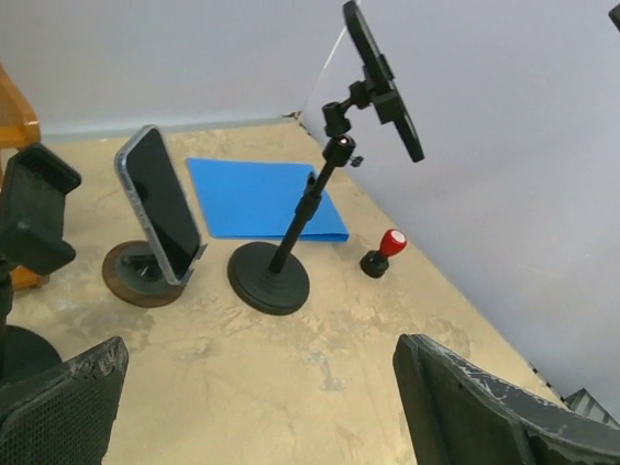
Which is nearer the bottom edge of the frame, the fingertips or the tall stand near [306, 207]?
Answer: the fingertips
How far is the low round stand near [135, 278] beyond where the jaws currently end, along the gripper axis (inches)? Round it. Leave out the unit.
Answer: 10
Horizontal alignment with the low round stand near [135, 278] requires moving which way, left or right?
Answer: left
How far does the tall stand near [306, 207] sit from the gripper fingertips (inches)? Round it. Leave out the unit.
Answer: 15
